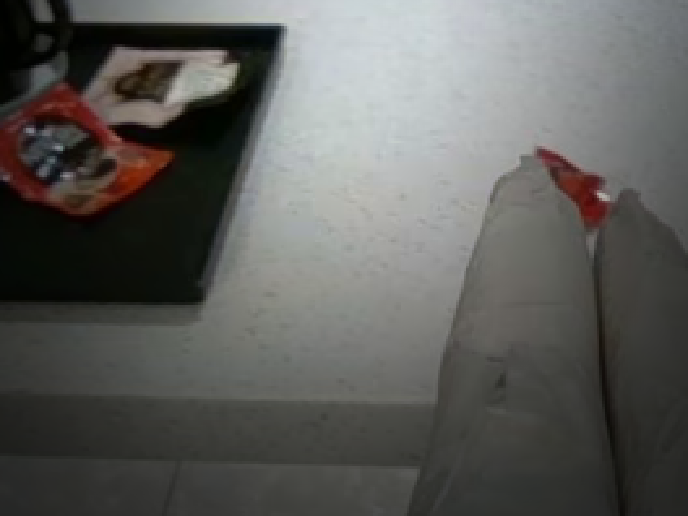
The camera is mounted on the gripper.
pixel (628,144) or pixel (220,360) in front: Pixel (220,360).
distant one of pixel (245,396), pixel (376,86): Pixel (376,86).
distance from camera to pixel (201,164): 59.9 cm.
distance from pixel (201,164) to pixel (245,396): 17.5 cm.
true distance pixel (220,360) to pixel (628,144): 25.3 cm.
